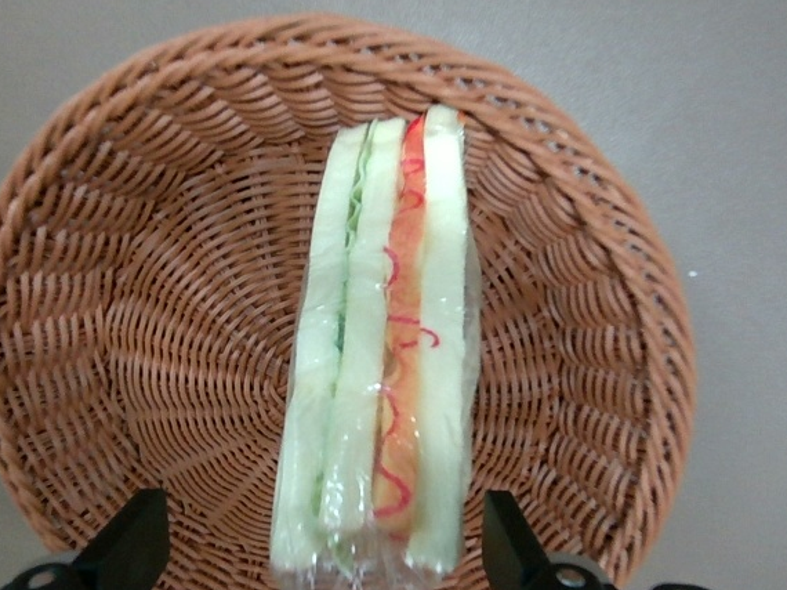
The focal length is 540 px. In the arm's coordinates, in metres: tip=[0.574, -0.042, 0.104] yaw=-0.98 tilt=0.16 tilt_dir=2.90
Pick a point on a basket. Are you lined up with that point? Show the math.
Basket: pixel (90, 292)
Spot straight below the gripper: (329, 498)
Offset right in the picture ≈ -0.125 m
Offset up in the picture ≈ 0.045 m
Picture right, in the arm's axes = (cos(yaw), sin(yaw)) = (cos(-0.98), sin(-0.98)) = (0.557, -0.830)
Picture up, in the arm's axes = (-sin(yaw), cos(yaw)) = (0.830, 0.557)
Move = offset right · picture right + offset up · picture up = -0.125 · (0.557, -0.830) + 0.045 · (0.830, 0.557) = (-0.032, 0.129) m
Target = tip + move = (0.574, -0.042) + (-0.032, 0.129) = (0.542, 0.087) m
Length of the move = √((-0.032)² + 0.129²) = 0.133 m
Lined up (within 0.02 m)? 0.133 ≥ 0.02, so no
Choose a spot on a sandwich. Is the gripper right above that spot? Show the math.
Sandwich: pixel (380, 347)
Spot straight below the gripper: (329, 498)
Offset right in the picture ≈ 0.016 m
Offset up in the picture ≈ 0.048 m
Picture right, in the arm's axes = (cos(yaw), sin(yaw)) = (cos(-0.98), sin(-0.98)) = (0.557, -0.830)
Picture up, in the arm's axes = (-sin(yaw), cos(yaw)) = (0.830, 0.557)
Move = offset right · picture right + offset up · picture up = 0.016 · (0.557, -0.830) + 0.048 · (0.830, 0.557) = (0.049, 0.013) m
Target = tip + move = (0.574, -0.042) + (0.049, 0.013) = (0.623, -0.029) m
Length of the move = √(0.049² + 0.013²) = 0.051 m
Lined up (within 0.02 m)? 0.051 ≥ 0.02, so no
